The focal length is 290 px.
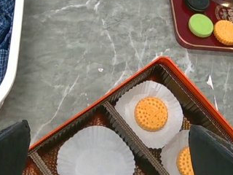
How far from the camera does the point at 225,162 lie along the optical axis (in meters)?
0.094

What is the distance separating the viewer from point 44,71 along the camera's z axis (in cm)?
40.6

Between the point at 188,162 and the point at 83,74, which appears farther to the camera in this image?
the point at 83,74

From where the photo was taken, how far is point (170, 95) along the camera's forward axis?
40.7cm

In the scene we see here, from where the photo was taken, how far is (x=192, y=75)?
45.5cm

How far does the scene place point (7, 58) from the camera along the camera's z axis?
1.084ft

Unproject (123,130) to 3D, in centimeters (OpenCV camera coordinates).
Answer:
(0.9, 5.3, 34.8)

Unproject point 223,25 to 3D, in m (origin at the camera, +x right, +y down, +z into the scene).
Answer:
(0.187, -0.107, 0.494)

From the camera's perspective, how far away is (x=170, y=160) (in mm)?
379

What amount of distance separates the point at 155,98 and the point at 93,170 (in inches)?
5.24

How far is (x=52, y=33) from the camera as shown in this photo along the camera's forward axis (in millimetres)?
436

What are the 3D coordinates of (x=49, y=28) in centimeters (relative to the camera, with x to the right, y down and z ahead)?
(-10.2, -9.0, 43.9)

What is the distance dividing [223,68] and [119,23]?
18.9 cm

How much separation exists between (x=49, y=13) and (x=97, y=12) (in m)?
0.076

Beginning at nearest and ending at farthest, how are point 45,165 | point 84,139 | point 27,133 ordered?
point 27,133 → point 45,165 → point 84,139

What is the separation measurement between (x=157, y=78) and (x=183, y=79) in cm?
4.3

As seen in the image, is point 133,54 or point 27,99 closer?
point 27,99

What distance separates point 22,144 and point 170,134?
0.277 m

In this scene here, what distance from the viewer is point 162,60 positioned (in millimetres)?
389

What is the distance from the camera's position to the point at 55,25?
1.451ft

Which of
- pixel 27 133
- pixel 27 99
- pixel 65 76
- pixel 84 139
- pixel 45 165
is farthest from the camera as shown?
pixel 65 76

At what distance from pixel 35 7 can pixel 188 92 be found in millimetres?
267
